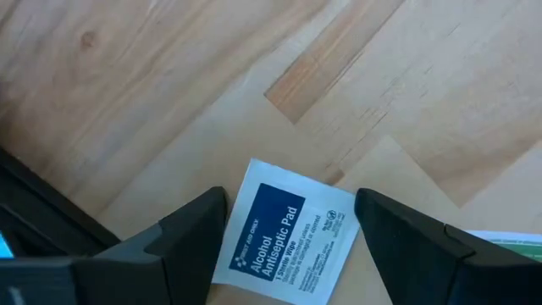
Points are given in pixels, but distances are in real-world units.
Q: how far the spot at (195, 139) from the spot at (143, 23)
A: 4.5 centimeters
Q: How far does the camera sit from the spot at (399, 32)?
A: 9.9 centimeters
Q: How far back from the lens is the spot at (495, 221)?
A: 11.2 centimeters
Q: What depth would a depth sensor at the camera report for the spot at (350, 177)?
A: 10.9 centimeters
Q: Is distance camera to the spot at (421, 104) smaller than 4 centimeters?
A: no
